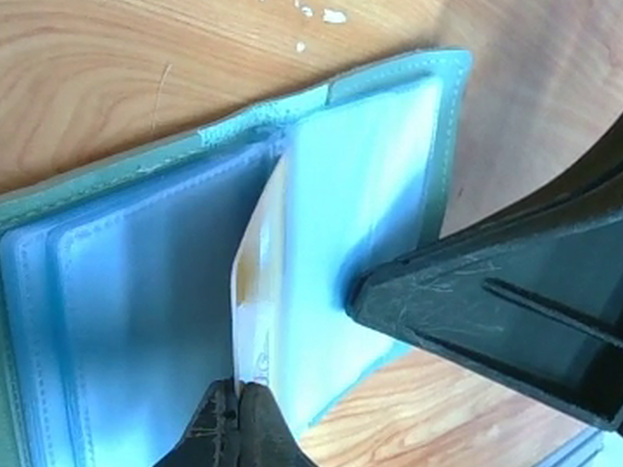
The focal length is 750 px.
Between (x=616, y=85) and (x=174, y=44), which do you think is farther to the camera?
(x=616, y=85)

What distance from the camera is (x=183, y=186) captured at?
147 millimetres

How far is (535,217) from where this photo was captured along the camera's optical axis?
0.700 feet

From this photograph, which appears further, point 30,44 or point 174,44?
point 174,44

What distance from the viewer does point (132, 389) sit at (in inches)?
5.93

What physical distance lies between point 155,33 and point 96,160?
2.5 centimetres

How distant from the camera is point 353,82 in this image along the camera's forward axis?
19.0 cm

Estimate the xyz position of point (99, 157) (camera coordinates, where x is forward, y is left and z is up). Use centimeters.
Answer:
(13.4, 3.8, 1.4)

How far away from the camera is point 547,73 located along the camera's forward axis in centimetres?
30.3

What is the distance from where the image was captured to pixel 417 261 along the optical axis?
0.209 metres

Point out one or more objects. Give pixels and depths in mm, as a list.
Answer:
- gold card (257, 275): 161 mm

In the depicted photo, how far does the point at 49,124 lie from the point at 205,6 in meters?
0.040

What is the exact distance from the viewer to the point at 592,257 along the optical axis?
8.31 inches

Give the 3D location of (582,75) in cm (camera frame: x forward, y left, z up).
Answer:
(33.7, -11.4, 6.6)

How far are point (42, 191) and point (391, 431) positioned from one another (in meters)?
0.202

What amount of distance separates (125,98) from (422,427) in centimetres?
22.5

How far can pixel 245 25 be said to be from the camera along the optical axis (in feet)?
0.511

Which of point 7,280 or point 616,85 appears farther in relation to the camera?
point 616,85
